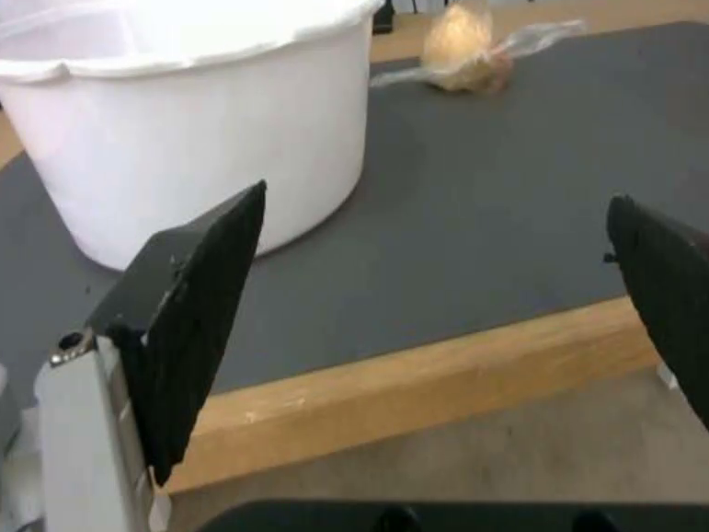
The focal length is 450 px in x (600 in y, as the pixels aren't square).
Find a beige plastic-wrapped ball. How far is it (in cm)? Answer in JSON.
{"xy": [461, 37], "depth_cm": 42.2}
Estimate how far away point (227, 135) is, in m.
0.206
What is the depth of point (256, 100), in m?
0.205
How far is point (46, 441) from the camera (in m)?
0.062
